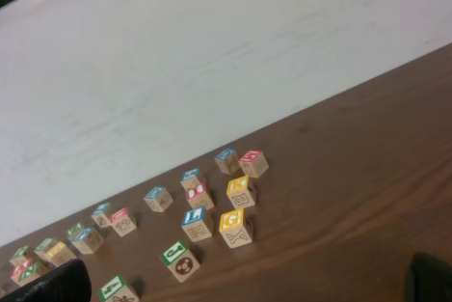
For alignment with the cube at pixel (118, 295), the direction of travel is left.
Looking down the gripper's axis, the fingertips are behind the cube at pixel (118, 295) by 0.187 m.
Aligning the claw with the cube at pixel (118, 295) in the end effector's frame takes 0.141 m to the left and 0.200 m down.
